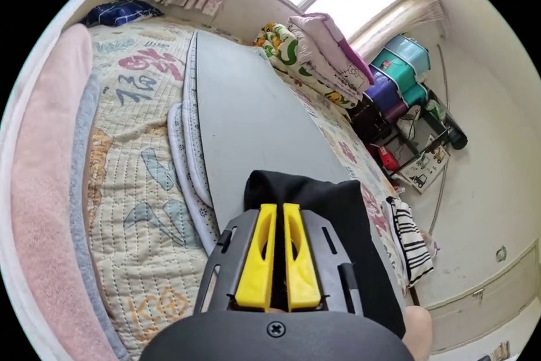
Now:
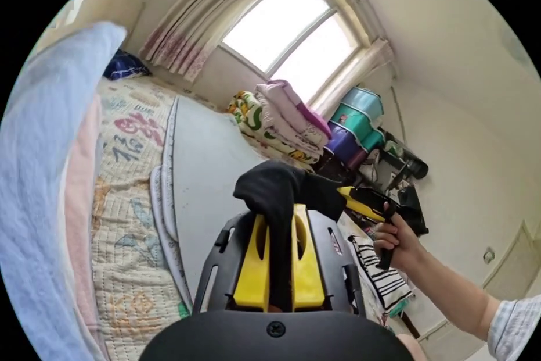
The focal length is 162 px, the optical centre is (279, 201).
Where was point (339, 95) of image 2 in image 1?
[383, 40]
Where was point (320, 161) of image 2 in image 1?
[357, 106]
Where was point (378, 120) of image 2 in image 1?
[423, 75]
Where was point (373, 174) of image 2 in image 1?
[411, 131]
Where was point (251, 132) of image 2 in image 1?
[283, 67]
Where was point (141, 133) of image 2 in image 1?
[154, 68]
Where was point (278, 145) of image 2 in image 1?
[314, 84]
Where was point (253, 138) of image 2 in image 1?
[286, 74]
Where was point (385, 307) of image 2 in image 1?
[410, 280]
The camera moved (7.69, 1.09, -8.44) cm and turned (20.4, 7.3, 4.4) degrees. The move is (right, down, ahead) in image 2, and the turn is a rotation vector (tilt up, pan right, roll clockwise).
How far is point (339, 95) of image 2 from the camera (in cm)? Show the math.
Match in image 1: (383, 40)
Lens distortion: too large to triangulate
Depth by eye: about 204.8 cm
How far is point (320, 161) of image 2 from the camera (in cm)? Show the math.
Match in image 1: (357, 106)
Lens distortion: too large to triangulate
Depth by eye: about 215.3 cm
